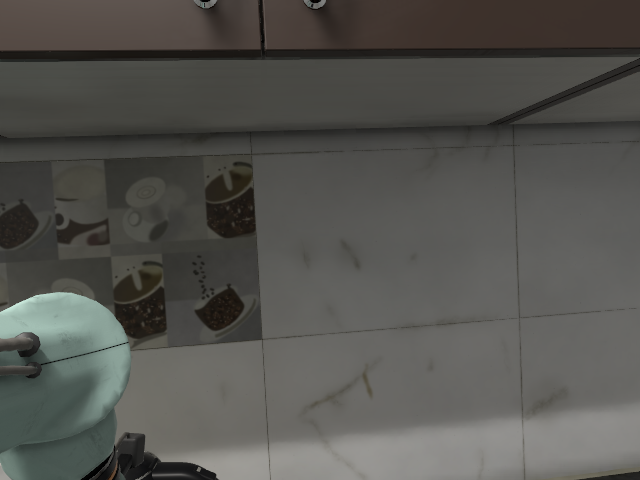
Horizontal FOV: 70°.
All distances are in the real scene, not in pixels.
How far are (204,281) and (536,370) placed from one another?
0.60 m

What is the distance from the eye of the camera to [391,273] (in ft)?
2.54

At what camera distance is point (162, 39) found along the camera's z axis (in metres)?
0.38

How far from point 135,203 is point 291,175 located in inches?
9.81

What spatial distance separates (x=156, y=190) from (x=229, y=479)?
1.591 ft

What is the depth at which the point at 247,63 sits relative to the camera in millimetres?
421

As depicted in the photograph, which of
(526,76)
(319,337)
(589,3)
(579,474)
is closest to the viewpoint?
(589,3)

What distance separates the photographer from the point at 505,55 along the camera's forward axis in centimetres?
44.3

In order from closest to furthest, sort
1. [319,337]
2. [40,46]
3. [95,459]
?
[95,459] < [40,46] < [319,337]

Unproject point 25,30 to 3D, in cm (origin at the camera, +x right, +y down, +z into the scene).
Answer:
(-23.8, -17.0, 37.0)

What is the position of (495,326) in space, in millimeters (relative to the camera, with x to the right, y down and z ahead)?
(307, 151, 801)

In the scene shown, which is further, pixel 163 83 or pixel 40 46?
pixel 163 83

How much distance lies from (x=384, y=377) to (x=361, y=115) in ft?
1.42

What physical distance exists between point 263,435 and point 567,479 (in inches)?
21.89

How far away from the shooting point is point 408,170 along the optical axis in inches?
30.34

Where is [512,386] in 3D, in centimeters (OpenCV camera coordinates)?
(34.0, 25.9, 80.9)

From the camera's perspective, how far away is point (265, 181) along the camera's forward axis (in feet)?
2.43

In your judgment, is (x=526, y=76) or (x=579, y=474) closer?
(x=526, y=76)

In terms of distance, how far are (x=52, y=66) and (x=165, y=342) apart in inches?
17.95

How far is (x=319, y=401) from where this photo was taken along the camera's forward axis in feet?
2.51

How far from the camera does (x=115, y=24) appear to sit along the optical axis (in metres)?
0.38

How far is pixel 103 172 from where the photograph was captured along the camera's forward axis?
0.71 metres

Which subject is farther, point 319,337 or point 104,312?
point 319,337
